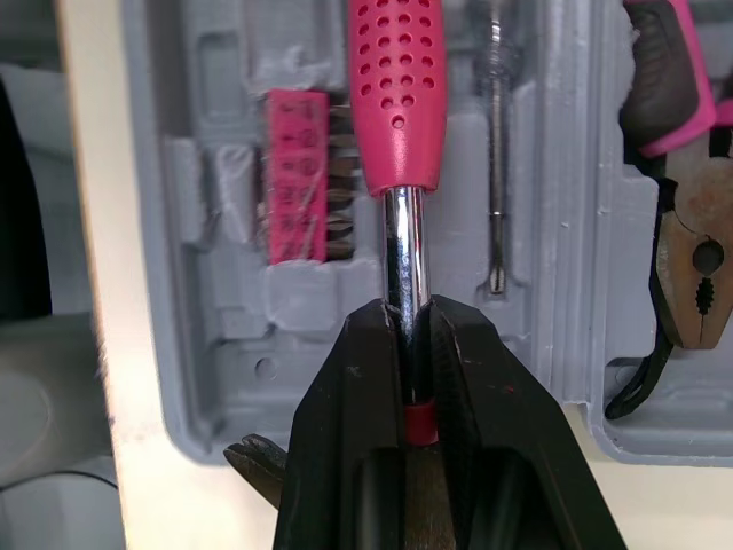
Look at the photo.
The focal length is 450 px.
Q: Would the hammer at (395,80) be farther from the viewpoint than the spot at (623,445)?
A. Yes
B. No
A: B
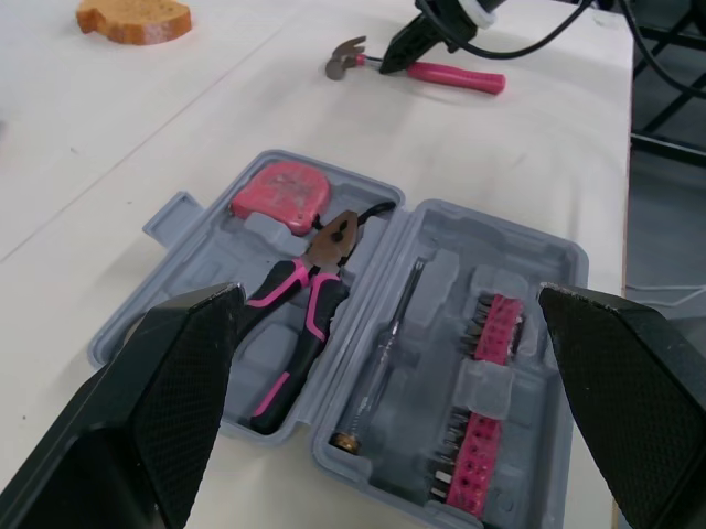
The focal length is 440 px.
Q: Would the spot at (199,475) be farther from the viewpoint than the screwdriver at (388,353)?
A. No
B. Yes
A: A
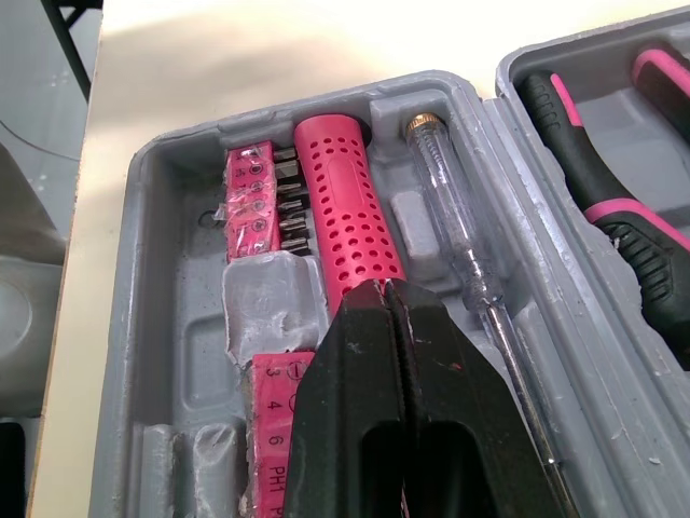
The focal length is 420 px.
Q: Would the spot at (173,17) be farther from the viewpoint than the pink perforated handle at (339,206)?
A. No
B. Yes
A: B
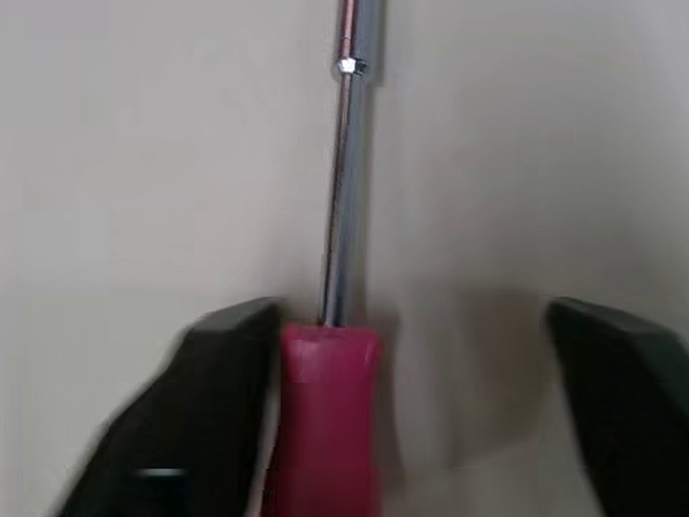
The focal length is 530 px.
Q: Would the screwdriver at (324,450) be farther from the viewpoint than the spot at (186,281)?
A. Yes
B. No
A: B
